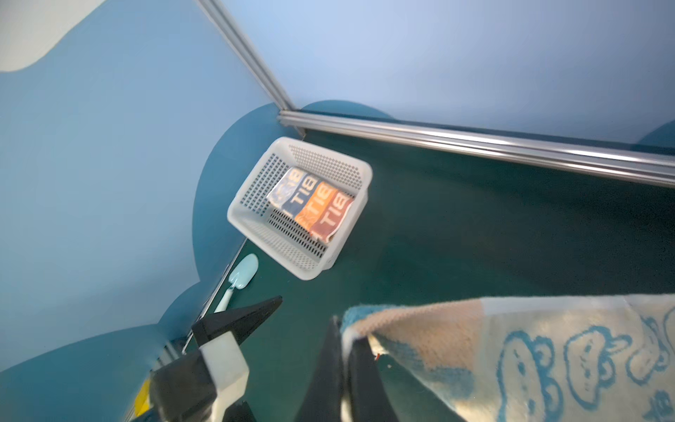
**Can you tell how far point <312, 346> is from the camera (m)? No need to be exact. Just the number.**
0.50

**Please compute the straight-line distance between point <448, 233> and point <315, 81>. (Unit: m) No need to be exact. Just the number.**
0.48

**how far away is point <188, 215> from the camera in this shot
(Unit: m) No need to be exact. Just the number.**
0.64

